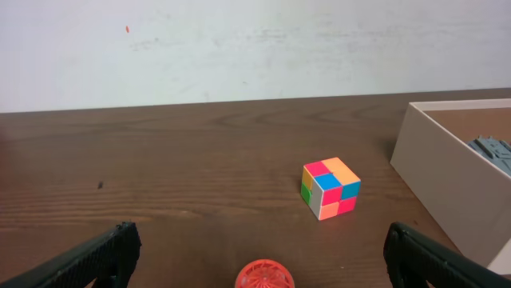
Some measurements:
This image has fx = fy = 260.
left or right of the jaws: the multicoloured cube right
30 cm forward along the gripper axis — would that still leave it short of the multicoloured cube? no
Fingertips to the orange round toy: how far? (in cm) Digits only. 15.7
